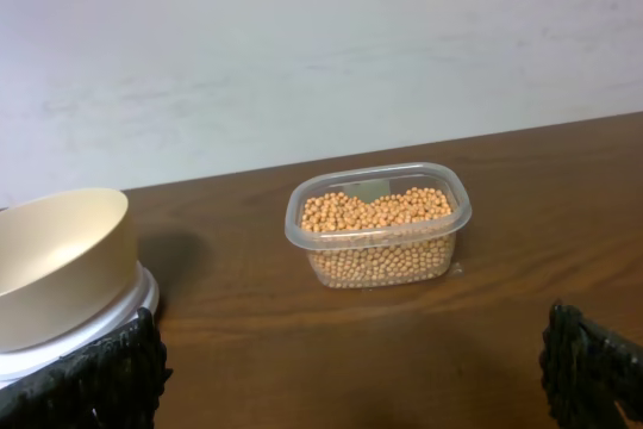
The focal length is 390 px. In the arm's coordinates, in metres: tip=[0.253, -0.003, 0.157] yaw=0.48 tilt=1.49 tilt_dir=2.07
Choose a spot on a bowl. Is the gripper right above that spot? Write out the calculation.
Bowl: at (52, 248)
Going straight down, the gripper lands: below the image
Offset right in the image ≈ -0.310 m
Offset up in the image ≈ 0.245 m
Image right, in the arm's axes = (cos(yaw), sin(yaw)) = (cos(0.48), sin(0.48)) = (0.887, 0.462)
Image up, in the arm's axes = (-sin(yaw), cos(yaw)) = (-0.462, 0.887)
Move = offset right × image right + offset up × image up = -0.310 × (0.887, 0.462) + 0.245 × (-0.462, 0.887) = (-0.388, 0.074) m
New position = tip + move = (0.253, -0.003) + (-0.388, 0.074) = (-0.135, 0.071) m
Length of the move = √((-0.388)² + 0.074²) = 0.395 m
Lined up (within 0.02 m)? 0.395 ≥ 0.02, so no
